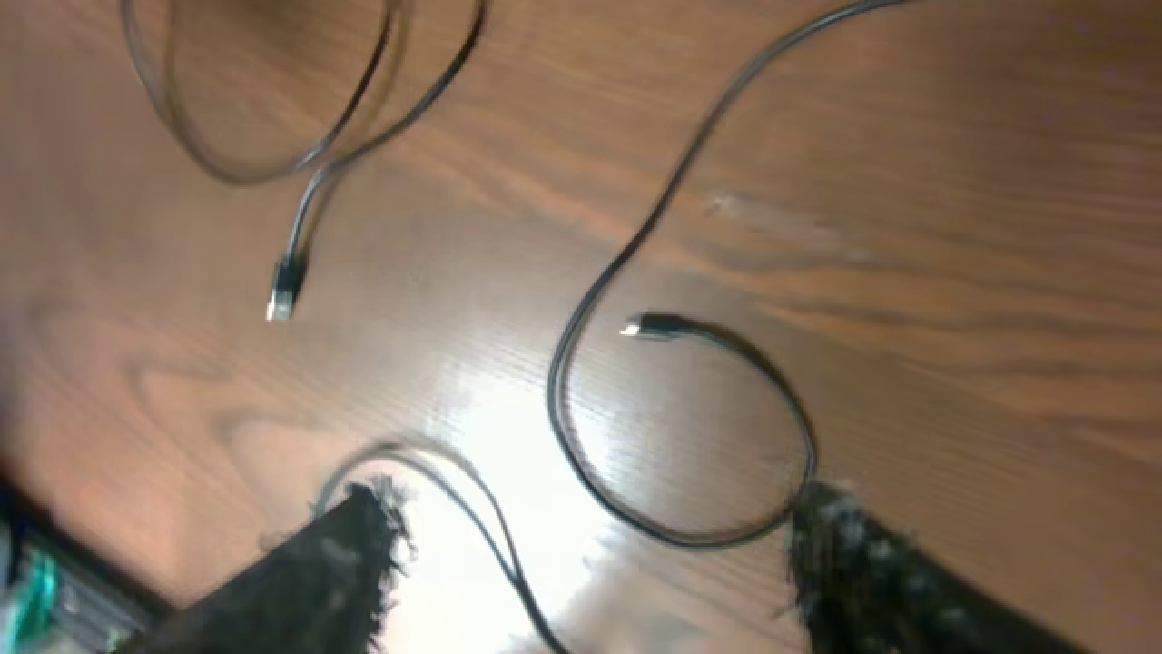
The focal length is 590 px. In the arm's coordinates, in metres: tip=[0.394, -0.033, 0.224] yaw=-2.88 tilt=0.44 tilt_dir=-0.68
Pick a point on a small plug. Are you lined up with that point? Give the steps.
Small plug: pixel (287, 271)
Going straight down, the gripper lands at: (694, 357)
Offset right in the picture ≈ -0.267 m
Offset up in the picture ≈ 0.047 m
Picture right, in the arm's axes = (cos(yaw), sin(yaw)) = (cos(-2.88), sin(-2.88)) = (-0.966, -0.259)
Picture up, in the arm's axes = (-sin(yaw), cos(yaw)) = (0.259, -0.966)
Move = offset right × picture right + offset up × picture up = -0.267 × (-0.966, -0.259) + 0.047 × (0.259, -0.966) = (0.270, 0.024) m
New position = tip + move = (0.394, -0.033) + (0.270, 0.024) = (0.664, -0.009) m
Length of the move = √(0.270² + 0.024²) = 0.271 m
Lined up (within 0.02 m)? 0.271 ≥ 0.02, so no
